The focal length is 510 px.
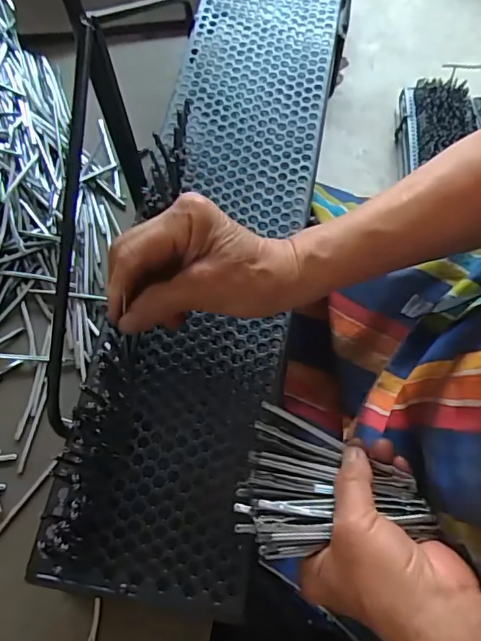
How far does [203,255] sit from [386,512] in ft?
0.615

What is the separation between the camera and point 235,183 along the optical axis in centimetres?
44.3

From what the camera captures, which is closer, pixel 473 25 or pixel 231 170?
pixel 231 170

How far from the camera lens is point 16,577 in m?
0.395

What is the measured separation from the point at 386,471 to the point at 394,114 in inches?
43.01

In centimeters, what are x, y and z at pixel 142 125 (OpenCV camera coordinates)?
(-10.7, -21.3, 56.0)

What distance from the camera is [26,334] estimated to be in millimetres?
475

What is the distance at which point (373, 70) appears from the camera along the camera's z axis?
4.243ft

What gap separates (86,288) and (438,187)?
0.333 metres

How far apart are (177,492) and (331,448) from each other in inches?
4.23

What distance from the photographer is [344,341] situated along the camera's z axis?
1.599 feet

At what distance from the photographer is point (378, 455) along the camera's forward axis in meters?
0.326

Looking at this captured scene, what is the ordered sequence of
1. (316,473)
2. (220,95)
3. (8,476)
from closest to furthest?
(316,473) < (8,476) < (220,95)

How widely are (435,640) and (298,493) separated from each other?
0.347 ft

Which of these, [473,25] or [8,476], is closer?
[8,476]

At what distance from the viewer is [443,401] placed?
31.9 cm

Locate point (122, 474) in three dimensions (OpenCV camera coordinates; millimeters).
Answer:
(-81, 105, 347)

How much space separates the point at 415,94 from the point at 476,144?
0.948m

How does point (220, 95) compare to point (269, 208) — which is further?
point (220, 95)

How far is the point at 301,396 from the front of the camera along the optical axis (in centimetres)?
53.2

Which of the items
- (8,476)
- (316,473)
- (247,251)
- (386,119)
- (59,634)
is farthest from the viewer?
(386,119)

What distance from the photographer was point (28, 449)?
43.7 centimetres

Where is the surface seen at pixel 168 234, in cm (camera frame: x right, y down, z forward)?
(-4.1, -4.9, 29.0)
